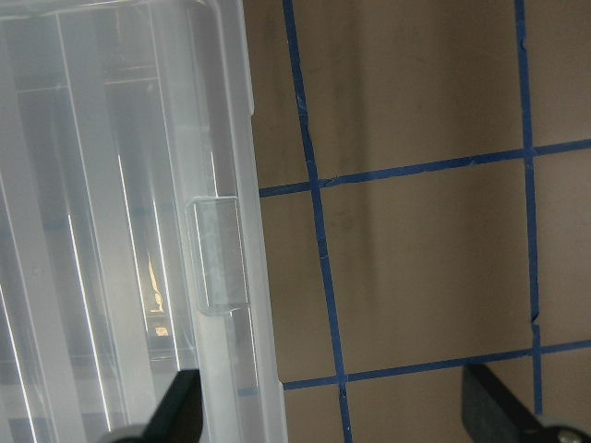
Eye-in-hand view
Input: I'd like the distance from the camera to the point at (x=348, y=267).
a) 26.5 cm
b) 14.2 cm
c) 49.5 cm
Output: c
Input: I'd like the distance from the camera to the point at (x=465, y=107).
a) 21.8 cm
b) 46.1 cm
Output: b
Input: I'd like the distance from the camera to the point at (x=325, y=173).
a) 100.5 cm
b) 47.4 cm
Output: b
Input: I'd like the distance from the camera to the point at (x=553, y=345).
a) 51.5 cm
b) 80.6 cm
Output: a
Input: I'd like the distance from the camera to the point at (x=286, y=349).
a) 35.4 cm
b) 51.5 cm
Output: b
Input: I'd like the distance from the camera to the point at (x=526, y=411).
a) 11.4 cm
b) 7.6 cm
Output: a
